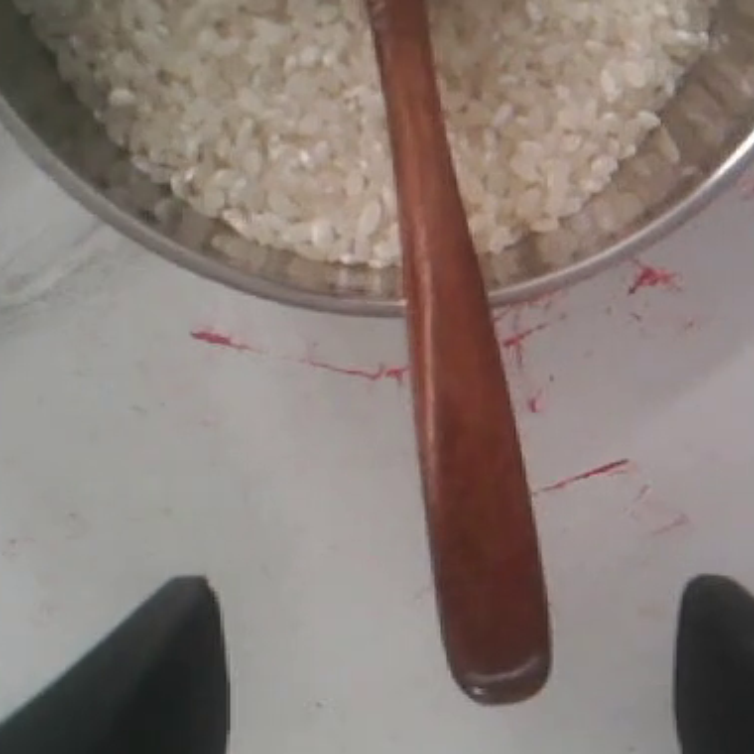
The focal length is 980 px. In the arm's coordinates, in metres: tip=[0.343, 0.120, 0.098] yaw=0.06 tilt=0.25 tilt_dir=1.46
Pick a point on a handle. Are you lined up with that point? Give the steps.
Handle: pixel (467, 439)
Going straight down, the gripper lands at: (431, 644)
Error right in the image ≈ 0.004 m
Error up in the image ≈ 0.029 m
Image right, in the arm's axes = (cos(yaw), sin(yaw)) = (cos(0.06), sin(0.06)) = (0.998, 0.060)
Image up, in the arm's axes = (-sin(yaw), cos(yaw)) = (-0.060, 0.998)
Move = error right × image right + error up × image up = 0.004 × (0.998, 0.060) + 0.029 × (-0.060, 0.998) = (0.002, 0.029) m
Goal = tip + move = (0.343, 0.120) + (0.002, 0.029) = (0.345, 0.149) m
Length of the move = √(0.002² + 0.029²) = 0.029 m
Lined up (within 0.02 m)? 0.029 ≥ 0.02, so no
